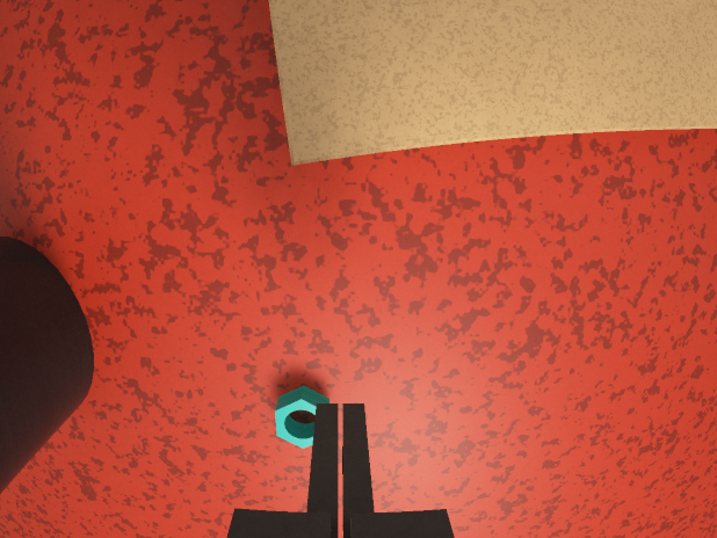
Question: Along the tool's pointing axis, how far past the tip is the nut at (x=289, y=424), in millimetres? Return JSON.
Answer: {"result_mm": 48}

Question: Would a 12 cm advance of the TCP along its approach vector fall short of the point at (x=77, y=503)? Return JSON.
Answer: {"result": false}

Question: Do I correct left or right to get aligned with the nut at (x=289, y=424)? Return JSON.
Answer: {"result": "left"}

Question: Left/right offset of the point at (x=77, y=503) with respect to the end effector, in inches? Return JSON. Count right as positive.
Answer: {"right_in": -5.5}

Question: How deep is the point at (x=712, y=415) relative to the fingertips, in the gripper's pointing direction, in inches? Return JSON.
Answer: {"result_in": 2.1}

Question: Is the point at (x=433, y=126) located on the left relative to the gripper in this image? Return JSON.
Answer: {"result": false}

